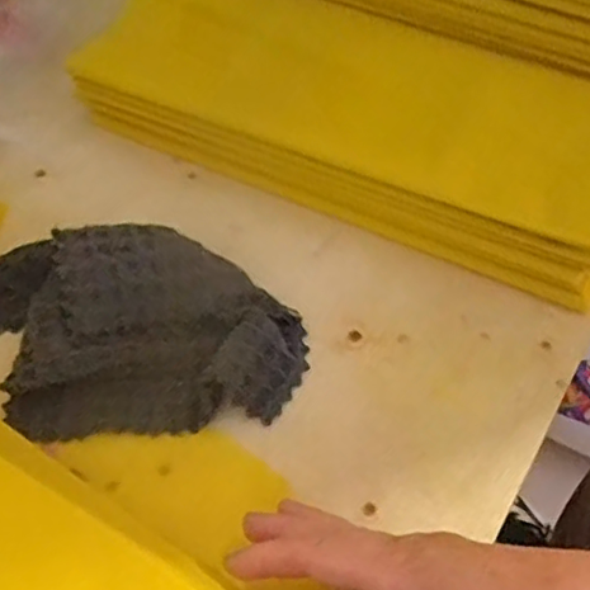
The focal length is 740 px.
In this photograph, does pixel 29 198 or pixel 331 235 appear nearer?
pixel 331 235

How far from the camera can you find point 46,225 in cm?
50.3

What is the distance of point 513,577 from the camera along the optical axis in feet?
0.833

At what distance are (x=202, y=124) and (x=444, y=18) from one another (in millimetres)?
170

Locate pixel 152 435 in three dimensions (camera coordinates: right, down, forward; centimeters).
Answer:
(-7.6, 7.6, 40.0)

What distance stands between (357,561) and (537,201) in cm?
23.4

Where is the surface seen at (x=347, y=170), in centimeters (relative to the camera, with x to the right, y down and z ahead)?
(3.1, -7.4, 44.4)

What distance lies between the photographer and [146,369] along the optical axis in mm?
410

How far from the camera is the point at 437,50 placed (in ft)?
1.544

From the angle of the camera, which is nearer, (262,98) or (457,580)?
(457,580)

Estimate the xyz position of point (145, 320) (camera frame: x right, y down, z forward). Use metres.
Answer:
(-0.083, 0.014, 0.418)

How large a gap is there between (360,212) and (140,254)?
0.136 meters

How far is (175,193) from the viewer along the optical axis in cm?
50.1

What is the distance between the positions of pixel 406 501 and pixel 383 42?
11.44 inches

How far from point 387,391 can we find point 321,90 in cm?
19.9

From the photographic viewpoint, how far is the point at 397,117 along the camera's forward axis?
448mm

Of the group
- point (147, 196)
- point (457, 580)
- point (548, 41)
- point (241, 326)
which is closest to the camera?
point (457, 580)

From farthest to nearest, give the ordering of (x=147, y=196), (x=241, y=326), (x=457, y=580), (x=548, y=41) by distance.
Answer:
(x=147, y=196) > (x=548, y=41) > (x=241, y=326) > (x=457, y=580)

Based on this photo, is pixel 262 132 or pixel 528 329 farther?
pixel 262 132

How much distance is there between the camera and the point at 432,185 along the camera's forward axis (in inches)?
16.52

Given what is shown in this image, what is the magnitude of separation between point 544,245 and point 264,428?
0.182 m

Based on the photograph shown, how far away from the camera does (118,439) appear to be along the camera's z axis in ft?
1.315

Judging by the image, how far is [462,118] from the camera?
0.438m
